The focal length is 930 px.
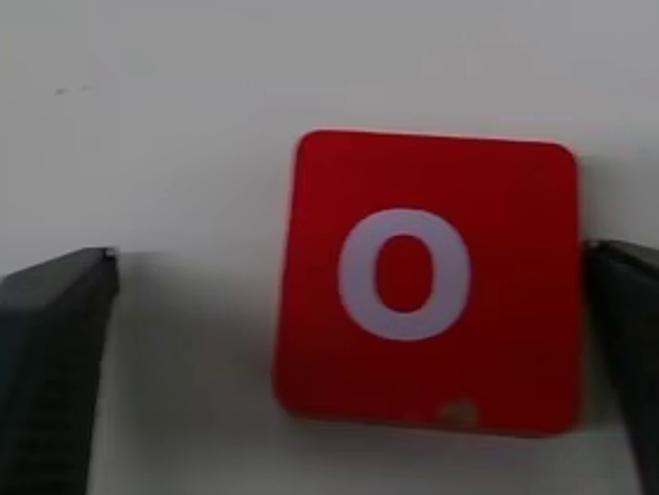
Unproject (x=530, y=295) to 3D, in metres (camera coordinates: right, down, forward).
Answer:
(0.021, 0.005, 0.102)

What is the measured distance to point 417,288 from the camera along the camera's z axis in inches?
4.04

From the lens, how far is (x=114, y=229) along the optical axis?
115 millimetres

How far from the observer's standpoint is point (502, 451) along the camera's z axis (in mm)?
108

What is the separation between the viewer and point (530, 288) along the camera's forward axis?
102 mm

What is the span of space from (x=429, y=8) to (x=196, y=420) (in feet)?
0.204

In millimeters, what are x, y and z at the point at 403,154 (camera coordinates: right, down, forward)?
(8, -11, 107)

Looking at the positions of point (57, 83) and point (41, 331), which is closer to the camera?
point (41, 331)

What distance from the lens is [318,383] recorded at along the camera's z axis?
3.96 inches

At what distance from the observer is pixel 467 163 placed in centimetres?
10.6

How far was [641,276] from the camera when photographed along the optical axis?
0.095m

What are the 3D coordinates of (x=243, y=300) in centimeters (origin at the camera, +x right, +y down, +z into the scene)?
(-1.0, 0.6, 11.3)

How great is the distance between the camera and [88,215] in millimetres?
116

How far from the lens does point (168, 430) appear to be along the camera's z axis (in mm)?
108

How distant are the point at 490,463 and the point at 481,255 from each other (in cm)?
2.4

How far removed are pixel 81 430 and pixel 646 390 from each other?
0.178ft

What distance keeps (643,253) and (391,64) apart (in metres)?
0.041

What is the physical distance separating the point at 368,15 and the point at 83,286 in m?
0.058

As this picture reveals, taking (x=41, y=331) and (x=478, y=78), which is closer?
(x=41, y=331)
